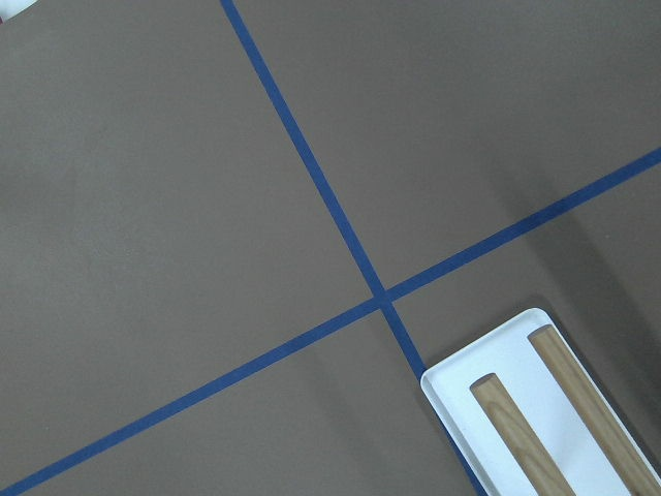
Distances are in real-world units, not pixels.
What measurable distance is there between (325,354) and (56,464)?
0.828 ft

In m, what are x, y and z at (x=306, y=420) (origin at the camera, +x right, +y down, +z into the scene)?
(-0.019, 0.132, 0.375)

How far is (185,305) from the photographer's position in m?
0.40

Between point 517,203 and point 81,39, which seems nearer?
point 517,203

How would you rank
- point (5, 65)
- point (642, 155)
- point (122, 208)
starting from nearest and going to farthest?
1. point (642, 155)
2. point (122, 208)
3. point (5, 65)

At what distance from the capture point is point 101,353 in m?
0.41

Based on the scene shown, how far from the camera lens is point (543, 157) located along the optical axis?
14.33 inches

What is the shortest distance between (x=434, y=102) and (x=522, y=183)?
93mm

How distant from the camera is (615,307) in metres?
0.35

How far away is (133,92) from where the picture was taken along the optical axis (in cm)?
42.8

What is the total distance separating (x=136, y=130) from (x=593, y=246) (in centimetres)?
38.5

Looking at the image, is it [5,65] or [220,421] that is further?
[5,65]

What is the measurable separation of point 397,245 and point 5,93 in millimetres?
394

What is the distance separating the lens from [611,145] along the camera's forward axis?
357mm

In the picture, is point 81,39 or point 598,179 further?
point 81,39

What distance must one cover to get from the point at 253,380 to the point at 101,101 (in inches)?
11.14

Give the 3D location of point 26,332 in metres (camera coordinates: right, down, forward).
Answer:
(-0.269, 0.072, 0.423)

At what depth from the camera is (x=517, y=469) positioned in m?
0.34

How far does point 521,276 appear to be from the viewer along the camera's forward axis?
35.9cm

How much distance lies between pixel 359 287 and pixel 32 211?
12.02 inches

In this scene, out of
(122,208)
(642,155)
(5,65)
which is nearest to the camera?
(642,155)

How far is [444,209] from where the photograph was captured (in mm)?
373

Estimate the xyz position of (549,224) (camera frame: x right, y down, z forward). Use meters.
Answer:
(0.163, -0.019, 0.359)
